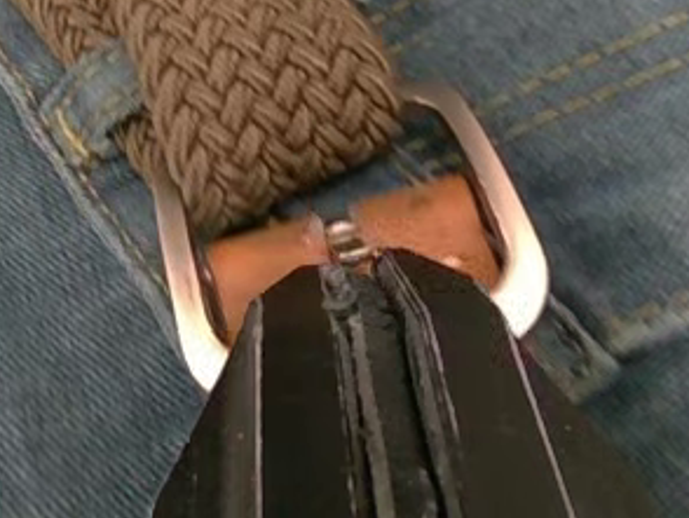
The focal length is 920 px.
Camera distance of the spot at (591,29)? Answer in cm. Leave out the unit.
13.1

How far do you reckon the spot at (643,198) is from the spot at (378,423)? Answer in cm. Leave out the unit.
6.3

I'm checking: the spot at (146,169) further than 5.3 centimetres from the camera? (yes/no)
Yes

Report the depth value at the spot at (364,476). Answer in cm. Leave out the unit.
6.3

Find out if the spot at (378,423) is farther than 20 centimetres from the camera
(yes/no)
No

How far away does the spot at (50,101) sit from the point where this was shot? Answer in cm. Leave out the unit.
13.9

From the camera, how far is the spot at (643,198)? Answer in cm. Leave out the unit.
11.6

